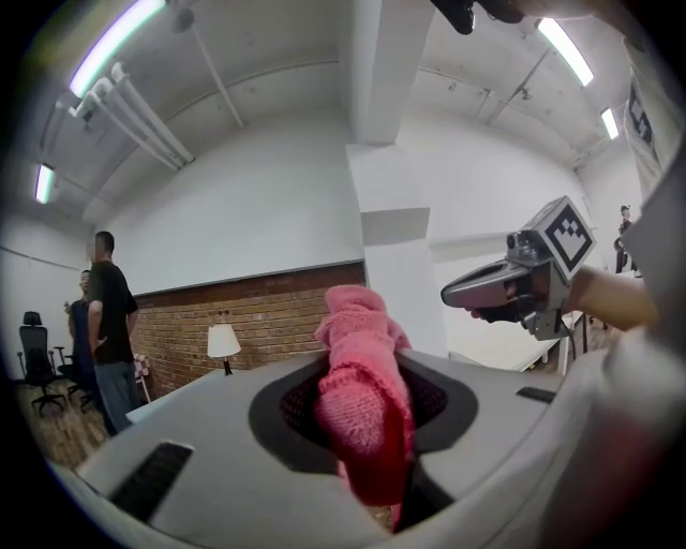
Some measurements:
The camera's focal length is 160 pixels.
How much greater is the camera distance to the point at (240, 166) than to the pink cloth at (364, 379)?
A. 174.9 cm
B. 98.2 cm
B. 98.2 cm
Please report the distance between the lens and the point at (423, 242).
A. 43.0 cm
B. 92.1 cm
B. 92.1 cm
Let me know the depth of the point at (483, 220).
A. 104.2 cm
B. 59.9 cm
A. 104.2 cm
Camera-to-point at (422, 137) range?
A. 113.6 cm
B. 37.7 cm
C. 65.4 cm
A. 113.6 cm
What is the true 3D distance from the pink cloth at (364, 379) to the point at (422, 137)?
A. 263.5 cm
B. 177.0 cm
B. 177.0 cm
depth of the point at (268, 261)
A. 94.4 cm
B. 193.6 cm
A. 94.4 cm
